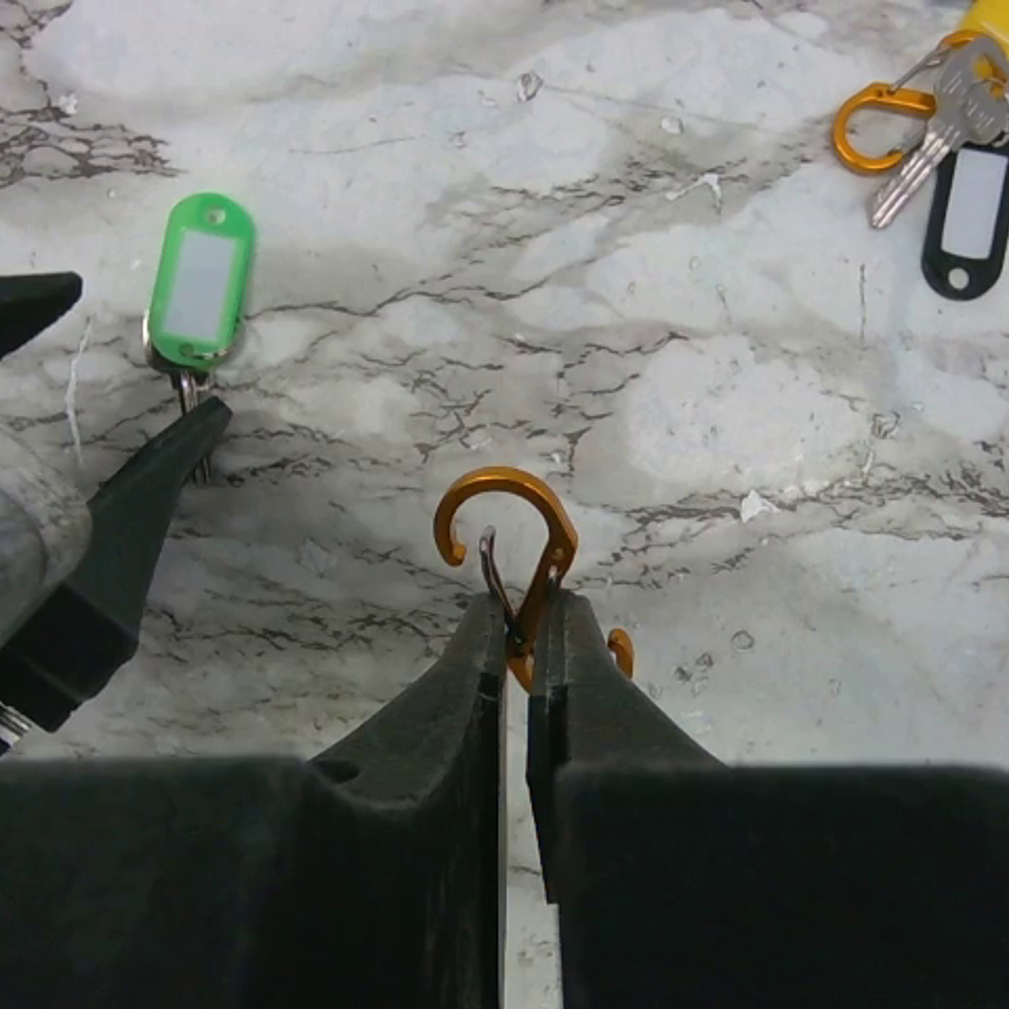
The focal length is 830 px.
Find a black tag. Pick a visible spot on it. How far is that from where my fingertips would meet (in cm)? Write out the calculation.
Where the fingertips would meet: at (531, 610), depth ≈ 14.9 cm
Black tag: at (965, 246), depth ≈ 22.8 cm
Forward = object depth − fingertip depth = 22.8 − 14.9 = 7.9 cm
Right of the fingertips ≈ 11.7 cm
Down from the fingertips ≈ -9.1 cm
Straight-line distance = √(forward² + right² + down²) = √(7.9² + 11.7² + (-9.1)²) = 16.8 cm
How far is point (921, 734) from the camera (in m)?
0.23
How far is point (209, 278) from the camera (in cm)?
22.8
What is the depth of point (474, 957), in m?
0.07
